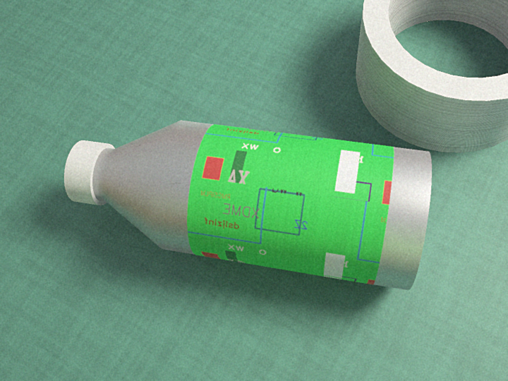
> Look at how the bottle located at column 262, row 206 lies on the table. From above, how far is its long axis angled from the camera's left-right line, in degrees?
11
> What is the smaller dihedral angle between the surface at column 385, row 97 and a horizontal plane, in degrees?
90
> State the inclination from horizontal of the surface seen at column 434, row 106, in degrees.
90
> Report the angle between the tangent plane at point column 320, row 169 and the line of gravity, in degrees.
84
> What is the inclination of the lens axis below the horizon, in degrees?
65
